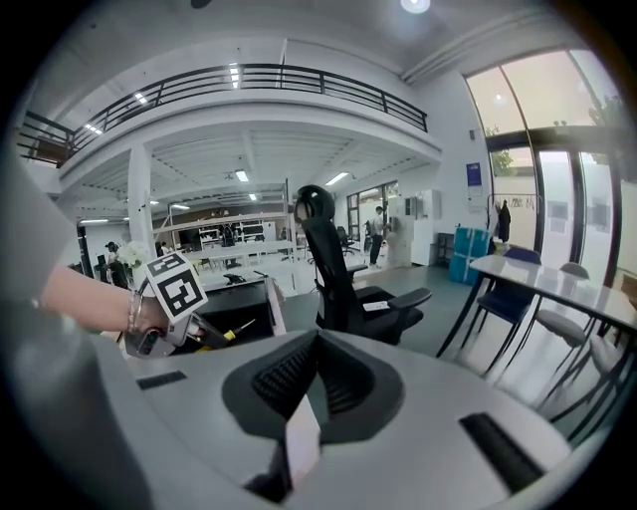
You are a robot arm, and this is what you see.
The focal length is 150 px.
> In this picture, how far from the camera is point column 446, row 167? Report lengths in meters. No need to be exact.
approximately 2.49 meters
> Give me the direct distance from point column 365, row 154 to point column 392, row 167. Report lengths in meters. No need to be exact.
approximately 1.29 meters
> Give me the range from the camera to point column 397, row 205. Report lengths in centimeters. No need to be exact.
approximately 362 centimeters
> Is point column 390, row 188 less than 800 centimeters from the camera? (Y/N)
Y
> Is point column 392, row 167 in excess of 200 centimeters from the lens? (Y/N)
Y
